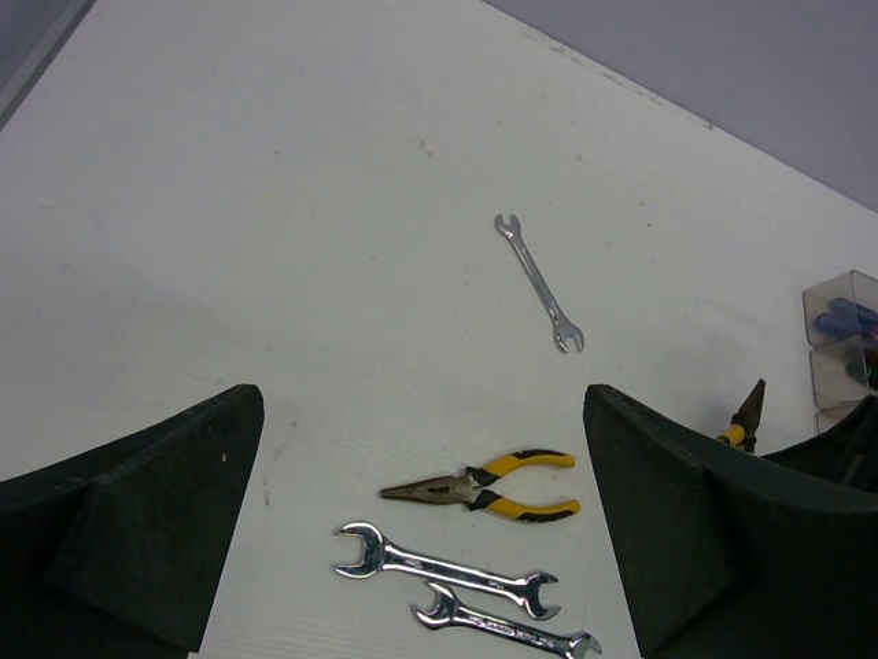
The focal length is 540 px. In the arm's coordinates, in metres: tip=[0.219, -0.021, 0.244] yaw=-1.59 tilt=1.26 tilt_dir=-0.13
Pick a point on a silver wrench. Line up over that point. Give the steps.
Silver wrench: pixel (449, 611)
Spot straight below the gripper: (312, 479)
Offset right in the picture: about 0.104 m
Offset up in the picture: about -0.090 m
Picture right, in the arm's axes = (cos(yaw), sin(yaw)) = (cos(-1.59), sin(-1.59)) = (-0.019, -1.000)
Picture up, in the arm's axes = (-sin(yaw), cos(yaw)) = (1.000, -0.019)
Move = offset right * picture right + offset up * picture up = 0.104 * (-0.019, -1.000) + (-0.090) * (1.000, -0.019) = (-0.092, -0.102) m
Goal = tip + move = (0.219, -0.021) + (-0.092, -0.102) = (0.127, -0.123) m
Distance to move = sqrt((-0.092)^2 + (-0.102)^2) = 0.137 m
Lined up before moving (within 0.02 m)? 0.137 >= 0.02, so no
